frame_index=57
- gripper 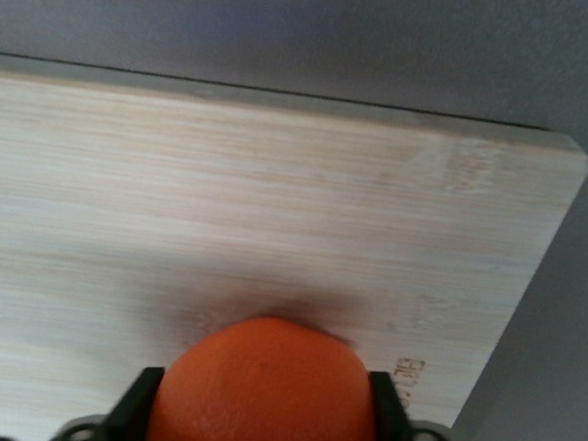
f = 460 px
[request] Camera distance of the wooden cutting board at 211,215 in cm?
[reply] ~13 cm
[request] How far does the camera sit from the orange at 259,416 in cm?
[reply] ~12 cm
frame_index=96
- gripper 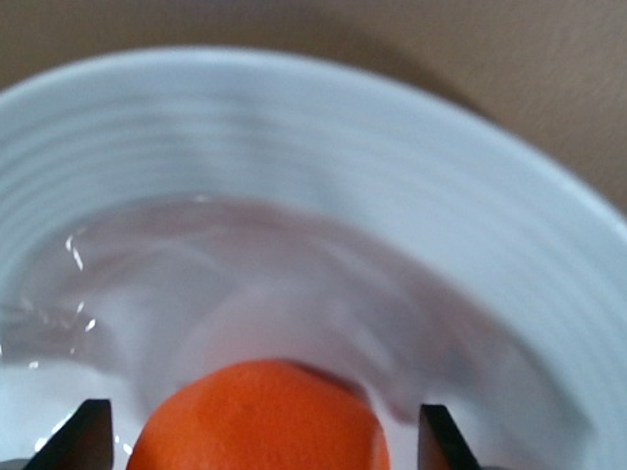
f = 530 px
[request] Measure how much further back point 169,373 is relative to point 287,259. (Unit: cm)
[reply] ~3 cm
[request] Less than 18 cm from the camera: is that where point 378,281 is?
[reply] Yep
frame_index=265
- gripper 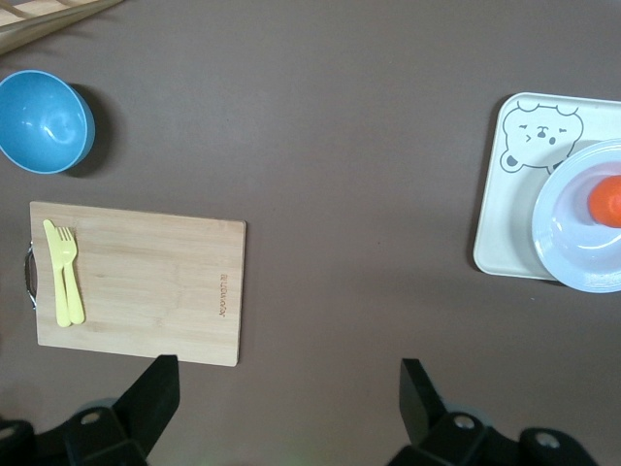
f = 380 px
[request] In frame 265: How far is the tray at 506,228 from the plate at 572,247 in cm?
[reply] ~11 cm
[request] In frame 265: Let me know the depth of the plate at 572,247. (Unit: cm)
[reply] ~57 cm
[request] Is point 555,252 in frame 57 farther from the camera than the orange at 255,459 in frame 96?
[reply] Yep
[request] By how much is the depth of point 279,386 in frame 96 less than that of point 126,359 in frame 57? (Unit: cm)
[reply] 3 cm
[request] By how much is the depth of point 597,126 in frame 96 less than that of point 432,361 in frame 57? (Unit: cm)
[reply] 5 cm
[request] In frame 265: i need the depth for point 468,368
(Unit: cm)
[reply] ~61 cm
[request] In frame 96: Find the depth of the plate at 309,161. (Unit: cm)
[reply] ~11 cm
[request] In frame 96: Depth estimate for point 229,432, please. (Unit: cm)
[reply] ~12 cm
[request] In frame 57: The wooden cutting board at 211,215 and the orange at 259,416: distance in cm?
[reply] ~6 cm
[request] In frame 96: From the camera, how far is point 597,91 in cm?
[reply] ~11 cm
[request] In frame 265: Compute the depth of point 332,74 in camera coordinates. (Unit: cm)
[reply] ~53 cm
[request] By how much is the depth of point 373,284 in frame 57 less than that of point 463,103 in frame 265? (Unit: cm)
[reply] 39 cm
